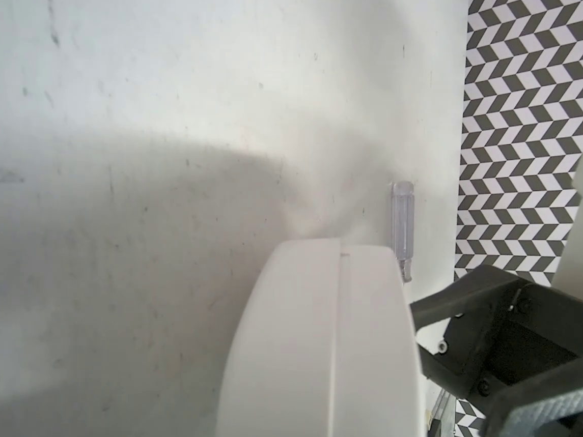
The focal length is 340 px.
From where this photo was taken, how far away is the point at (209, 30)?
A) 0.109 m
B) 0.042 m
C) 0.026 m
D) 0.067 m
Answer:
A)
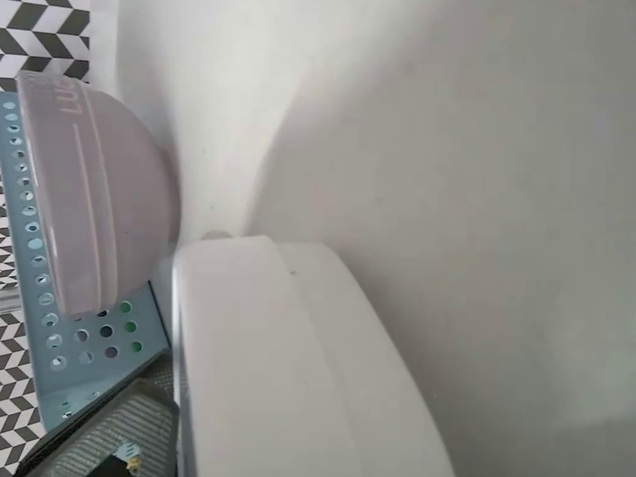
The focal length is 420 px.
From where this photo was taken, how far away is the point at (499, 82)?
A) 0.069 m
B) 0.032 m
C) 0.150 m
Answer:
A)
